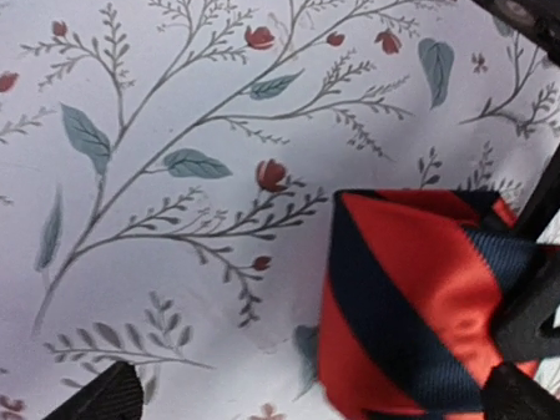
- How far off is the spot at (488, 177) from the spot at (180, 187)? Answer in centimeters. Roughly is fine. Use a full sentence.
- The straight-line distance between the spot at (180, 187) and the spot at (488, 177) is 13 centimeters.
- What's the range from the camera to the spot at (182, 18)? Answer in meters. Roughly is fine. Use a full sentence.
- The distance between the lens and the spot at (182, 18) is 0.15 meters.
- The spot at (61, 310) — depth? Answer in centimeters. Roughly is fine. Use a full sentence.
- The spot at (61, 310) lies at roughly 13 centimeters from the camera.
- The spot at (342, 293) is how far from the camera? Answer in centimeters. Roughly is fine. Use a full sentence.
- The spot at (342, 293) is at a depth of 12 centimeters.
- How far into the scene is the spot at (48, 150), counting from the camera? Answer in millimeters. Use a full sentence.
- The range from the camera to the spot at (48, 150) is 131 millimeters.
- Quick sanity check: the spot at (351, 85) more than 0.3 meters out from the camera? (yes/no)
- No.
